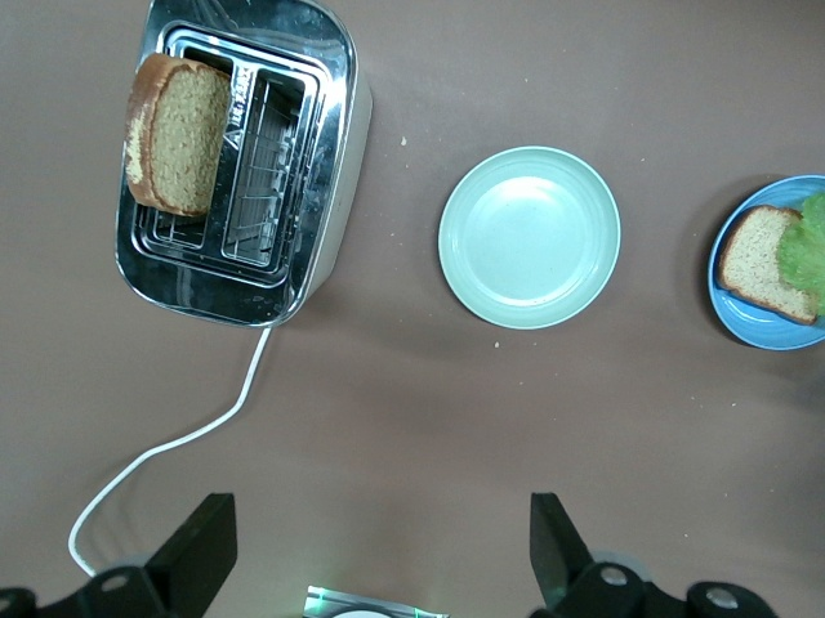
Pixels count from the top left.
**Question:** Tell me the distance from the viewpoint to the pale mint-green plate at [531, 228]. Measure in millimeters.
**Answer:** 560 millimeters.

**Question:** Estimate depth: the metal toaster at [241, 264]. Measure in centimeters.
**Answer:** 38.5 centimeters.

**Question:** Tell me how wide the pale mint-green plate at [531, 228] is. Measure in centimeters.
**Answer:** 19.9 centimeters.

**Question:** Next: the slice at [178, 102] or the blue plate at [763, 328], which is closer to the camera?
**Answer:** The slice.

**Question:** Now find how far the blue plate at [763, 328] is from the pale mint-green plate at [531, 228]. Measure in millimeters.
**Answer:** 306 millimeters.

